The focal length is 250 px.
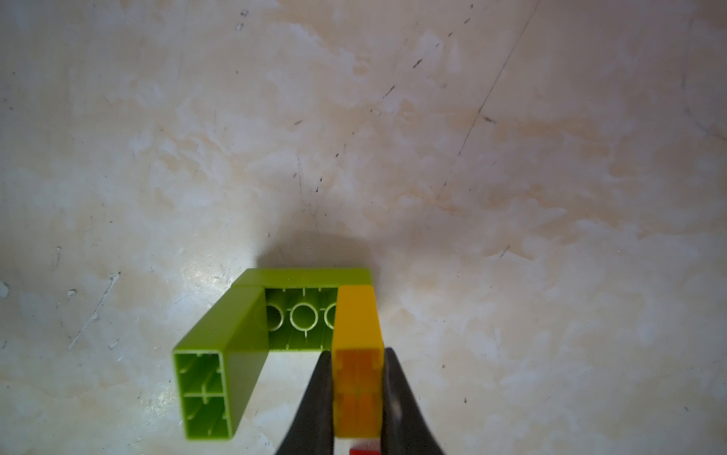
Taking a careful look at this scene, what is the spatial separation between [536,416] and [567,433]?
0.95 inches

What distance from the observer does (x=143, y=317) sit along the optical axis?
14.2cm

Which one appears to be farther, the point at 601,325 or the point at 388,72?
the point at 601,325

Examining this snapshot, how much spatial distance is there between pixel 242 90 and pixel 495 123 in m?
0.122

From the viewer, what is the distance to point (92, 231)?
133mm

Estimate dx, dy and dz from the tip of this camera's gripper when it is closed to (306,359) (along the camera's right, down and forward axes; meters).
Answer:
(-0.029, 0.025, 0.052)

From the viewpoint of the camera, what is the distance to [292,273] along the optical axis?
0.419ft

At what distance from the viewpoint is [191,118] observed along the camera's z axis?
0.122 meters

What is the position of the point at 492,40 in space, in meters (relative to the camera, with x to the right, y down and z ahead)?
(0.063, -0.076, 0.116)

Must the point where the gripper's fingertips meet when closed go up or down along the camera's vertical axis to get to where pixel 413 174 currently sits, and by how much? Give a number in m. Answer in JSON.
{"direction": "up", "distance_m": 0.071}

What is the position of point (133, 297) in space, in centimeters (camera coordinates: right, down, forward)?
(-12.2, 4.0, 14.0)

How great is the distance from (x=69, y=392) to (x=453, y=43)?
0.910 feet

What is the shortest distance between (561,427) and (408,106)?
20.0 cm

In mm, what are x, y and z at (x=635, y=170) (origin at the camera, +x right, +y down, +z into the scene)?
(140, -23, 127)

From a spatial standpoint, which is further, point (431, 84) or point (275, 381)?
point (275, 381)

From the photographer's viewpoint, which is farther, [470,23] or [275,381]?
[275,381]

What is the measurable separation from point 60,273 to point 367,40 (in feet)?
0.643

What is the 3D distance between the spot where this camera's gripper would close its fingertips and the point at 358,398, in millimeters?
23

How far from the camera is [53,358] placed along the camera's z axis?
14.7cm

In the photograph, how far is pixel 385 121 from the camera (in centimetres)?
12.2

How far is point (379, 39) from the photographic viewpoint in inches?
4.56

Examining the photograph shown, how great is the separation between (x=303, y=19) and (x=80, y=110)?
0.114m

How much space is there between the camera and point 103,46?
116mm

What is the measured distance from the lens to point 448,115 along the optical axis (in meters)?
0.122

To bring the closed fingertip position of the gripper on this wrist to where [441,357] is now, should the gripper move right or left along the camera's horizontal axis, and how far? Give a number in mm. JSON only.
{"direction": "right", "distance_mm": 50}
